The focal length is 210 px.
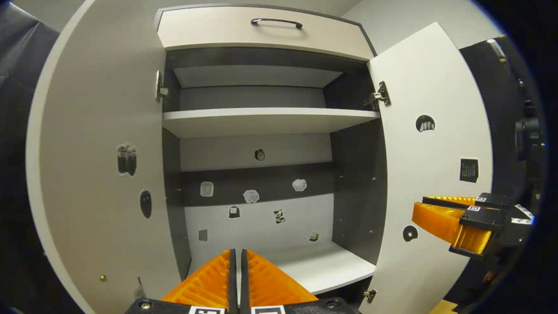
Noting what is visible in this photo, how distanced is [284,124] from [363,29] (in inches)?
16.20

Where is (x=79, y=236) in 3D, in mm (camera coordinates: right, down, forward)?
(-123, 60, 74)

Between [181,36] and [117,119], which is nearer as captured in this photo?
[117,119]

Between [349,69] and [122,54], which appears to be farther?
[349,69]

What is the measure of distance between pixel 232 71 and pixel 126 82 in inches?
15.11

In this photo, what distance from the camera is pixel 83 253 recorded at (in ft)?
0.236

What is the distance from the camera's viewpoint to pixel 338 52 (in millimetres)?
410

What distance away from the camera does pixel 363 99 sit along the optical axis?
50.7 centimetres

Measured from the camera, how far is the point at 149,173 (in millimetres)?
237

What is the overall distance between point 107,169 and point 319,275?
547 mm

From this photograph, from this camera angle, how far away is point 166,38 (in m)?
0.300

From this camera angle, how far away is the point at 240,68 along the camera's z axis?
1.603ft

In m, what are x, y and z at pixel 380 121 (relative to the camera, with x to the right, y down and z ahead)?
(0.254, -0.097, 0.459)

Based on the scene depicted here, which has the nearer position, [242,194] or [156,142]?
[156,142]

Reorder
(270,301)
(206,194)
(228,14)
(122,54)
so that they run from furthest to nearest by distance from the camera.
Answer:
(206,194), (228,14), (122,54), (270,301)

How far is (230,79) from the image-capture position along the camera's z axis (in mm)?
564

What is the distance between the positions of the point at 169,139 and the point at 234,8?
39.4cm

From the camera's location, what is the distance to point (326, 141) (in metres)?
0.690

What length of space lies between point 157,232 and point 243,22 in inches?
18.83

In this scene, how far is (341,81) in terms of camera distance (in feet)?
1.923

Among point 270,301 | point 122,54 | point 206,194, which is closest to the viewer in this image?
point 270,301

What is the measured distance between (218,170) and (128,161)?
437mm

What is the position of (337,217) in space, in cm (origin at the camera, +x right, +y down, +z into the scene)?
(21.2, 23.3, 67.0)
